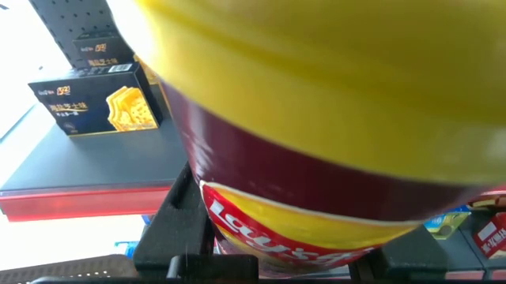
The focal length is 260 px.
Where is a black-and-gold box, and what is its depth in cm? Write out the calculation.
Location: (99, 99)
Edges: (45, 107), (153, 94)
Span in pixels = sqrt((153 - 45)^2 + (107 - 94)^2) = 109 px
Actual span ≈ 15.6 cm
Depth = focal length * actual span / span in pixels = 260 * 15.6 / 109 = 37.2 cm
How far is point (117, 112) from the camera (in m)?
0.39
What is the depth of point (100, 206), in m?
0.36
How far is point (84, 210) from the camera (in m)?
0.36
